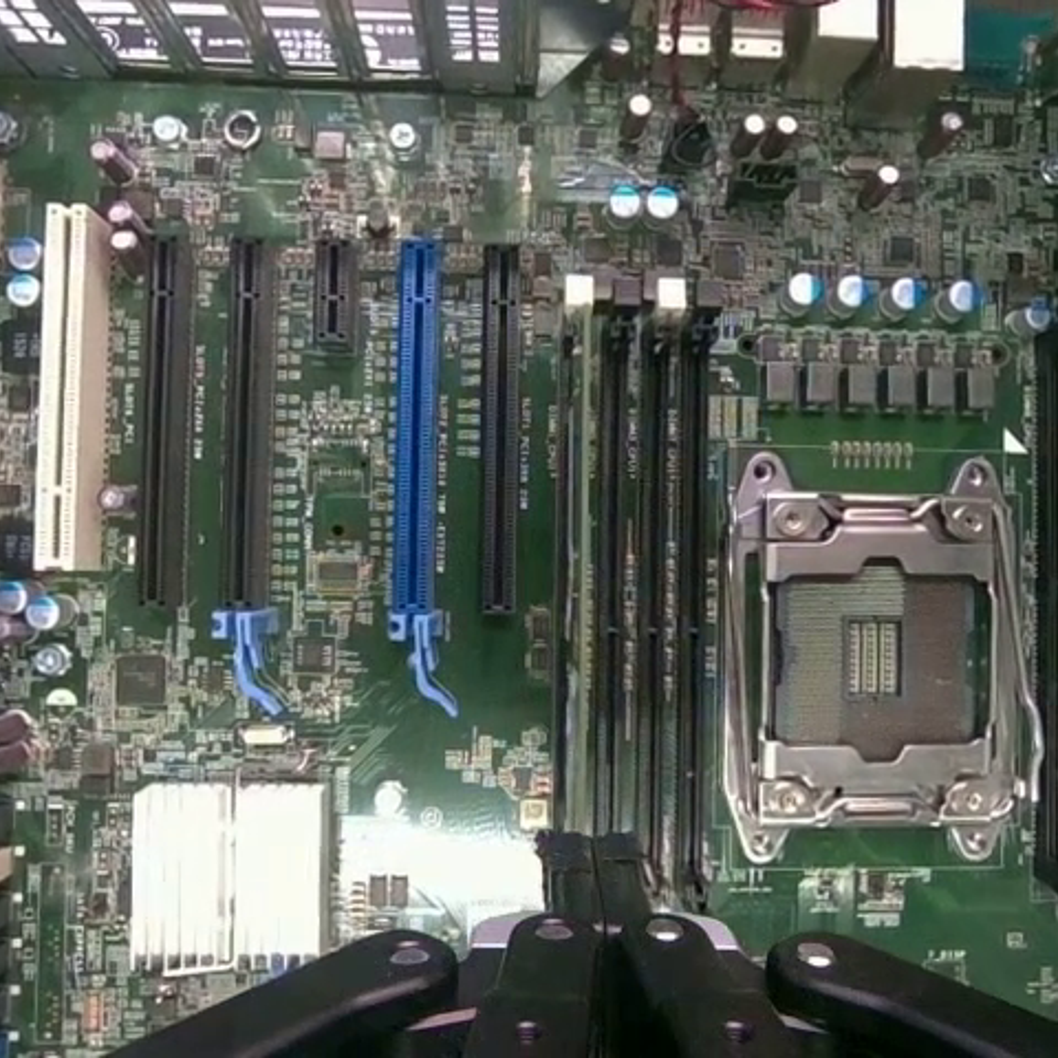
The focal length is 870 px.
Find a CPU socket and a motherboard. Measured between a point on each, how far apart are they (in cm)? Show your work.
CPU socket: at (876, 695), depth ≈ 21.9 cm
Motherboard: at (490, 472), depth ≈ 21.6 cm
Offset in the image plane ≈ 11.2 cm
Depth offset = 21.9 − 21.6 = 0.3 cm
Straight-line distance = √(offset in the image plane² + depth offset²) = √(11.2² + 0.3²) = 11.2 cm
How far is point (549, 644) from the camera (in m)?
0.217
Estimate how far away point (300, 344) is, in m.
0.217
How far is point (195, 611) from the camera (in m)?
0.214
